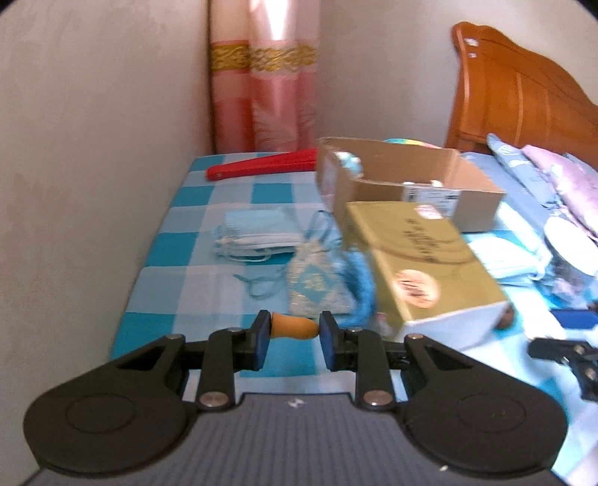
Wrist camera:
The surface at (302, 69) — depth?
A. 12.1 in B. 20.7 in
B
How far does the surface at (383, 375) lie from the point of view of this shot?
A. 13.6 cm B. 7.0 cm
B
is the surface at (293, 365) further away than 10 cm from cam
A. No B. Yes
B
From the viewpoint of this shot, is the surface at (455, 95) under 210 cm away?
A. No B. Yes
B
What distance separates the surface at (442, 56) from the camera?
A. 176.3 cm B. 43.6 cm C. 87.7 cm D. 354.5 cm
C
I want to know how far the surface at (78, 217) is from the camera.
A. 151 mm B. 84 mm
A
